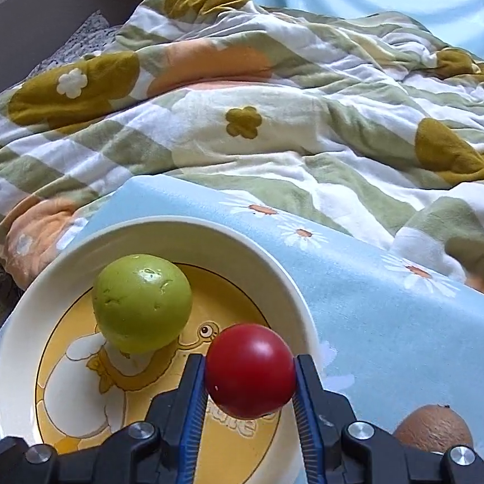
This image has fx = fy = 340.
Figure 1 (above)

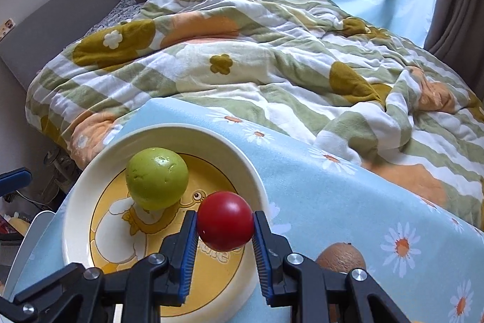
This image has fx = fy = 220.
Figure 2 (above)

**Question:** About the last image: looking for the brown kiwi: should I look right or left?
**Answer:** Right

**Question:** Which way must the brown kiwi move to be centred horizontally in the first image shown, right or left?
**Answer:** Left

